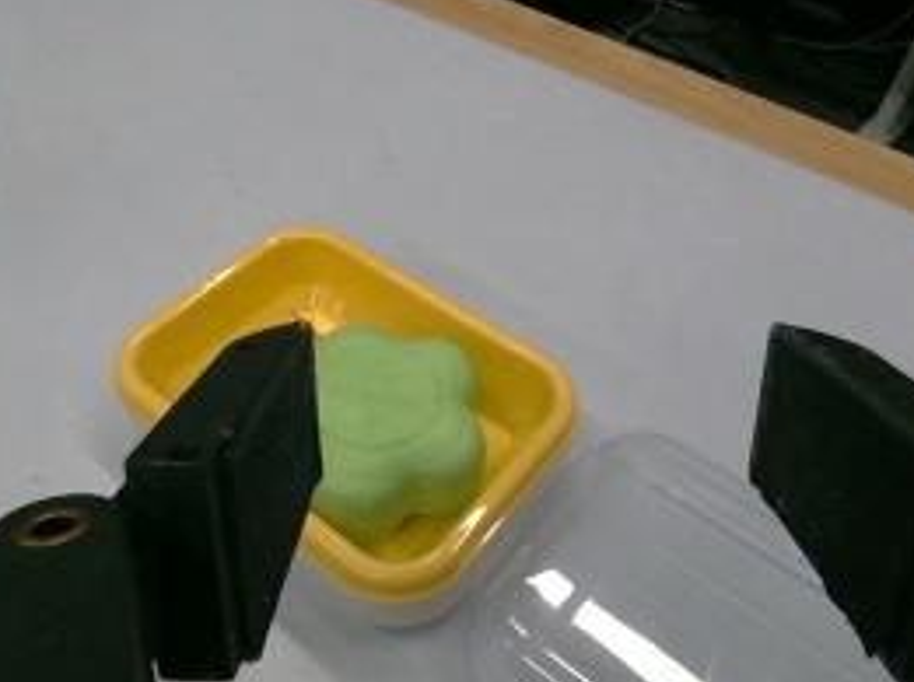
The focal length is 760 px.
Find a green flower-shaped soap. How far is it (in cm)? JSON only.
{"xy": [400, 421], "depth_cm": 20.9}
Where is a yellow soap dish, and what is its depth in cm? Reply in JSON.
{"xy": [527, 396], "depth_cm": 24.3}
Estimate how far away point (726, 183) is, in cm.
35.7
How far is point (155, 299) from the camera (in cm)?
29.8
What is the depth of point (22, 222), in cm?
32.5
